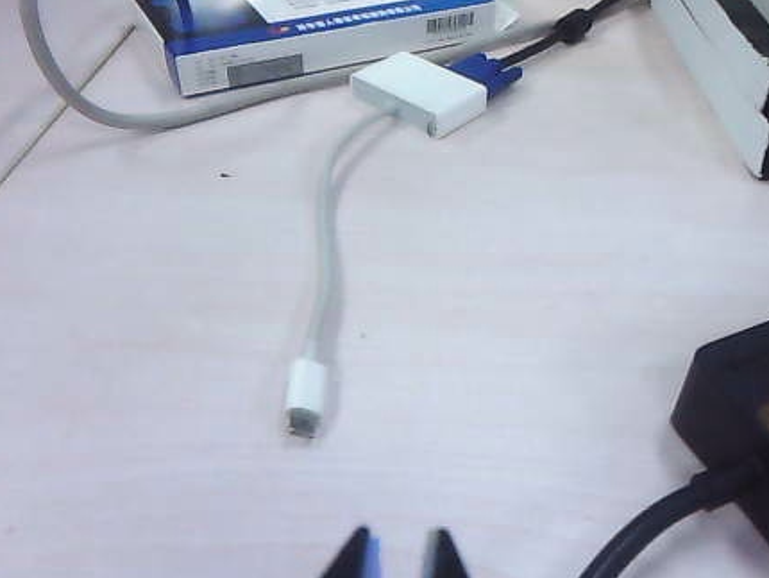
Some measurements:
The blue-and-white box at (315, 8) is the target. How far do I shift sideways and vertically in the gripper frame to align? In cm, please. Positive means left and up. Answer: [8.8, -4.2]
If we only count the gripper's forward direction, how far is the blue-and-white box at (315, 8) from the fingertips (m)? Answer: 0.392
